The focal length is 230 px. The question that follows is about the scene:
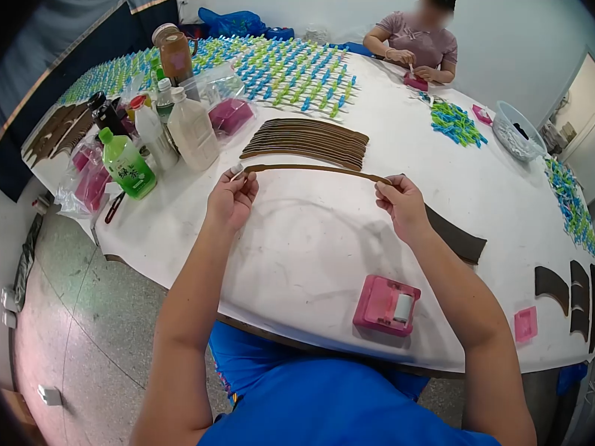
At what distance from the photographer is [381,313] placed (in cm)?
36.4

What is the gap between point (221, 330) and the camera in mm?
480

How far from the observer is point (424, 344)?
0.360m

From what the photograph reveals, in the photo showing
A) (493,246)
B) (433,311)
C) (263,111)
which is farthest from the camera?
(263,111)

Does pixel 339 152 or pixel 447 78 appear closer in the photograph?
pixel 339 152

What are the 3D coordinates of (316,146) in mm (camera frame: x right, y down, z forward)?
(47, -193, 556)

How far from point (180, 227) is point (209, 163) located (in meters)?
0.178

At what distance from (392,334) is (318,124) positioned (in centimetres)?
55.0

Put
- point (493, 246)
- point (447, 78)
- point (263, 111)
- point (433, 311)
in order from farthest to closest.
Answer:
point (447, 78) → point (263, 111) → point (493, 246) → point (433, 311)

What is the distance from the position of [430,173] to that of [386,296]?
380 millimetres

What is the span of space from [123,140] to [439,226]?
2.486ft

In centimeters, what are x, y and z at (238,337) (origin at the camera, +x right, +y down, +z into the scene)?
(-14.2, 26.8, 47.6)

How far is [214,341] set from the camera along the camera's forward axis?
47.1cm

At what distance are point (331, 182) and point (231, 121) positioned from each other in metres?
0.315

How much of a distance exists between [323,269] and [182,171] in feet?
1.390

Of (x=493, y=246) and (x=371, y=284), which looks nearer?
(x=371, y=284)

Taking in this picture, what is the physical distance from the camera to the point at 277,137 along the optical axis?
0.568 meters

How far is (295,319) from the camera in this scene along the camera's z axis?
39.3 cm

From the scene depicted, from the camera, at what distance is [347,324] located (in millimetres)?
385

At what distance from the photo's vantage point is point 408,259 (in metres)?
0.442

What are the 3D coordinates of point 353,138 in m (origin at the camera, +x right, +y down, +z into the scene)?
(0.150, -0.229, 0.576)

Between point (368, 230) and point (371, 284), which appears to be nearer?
point (371, 284)

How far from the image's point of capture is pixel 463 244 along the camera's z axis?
1.467ft
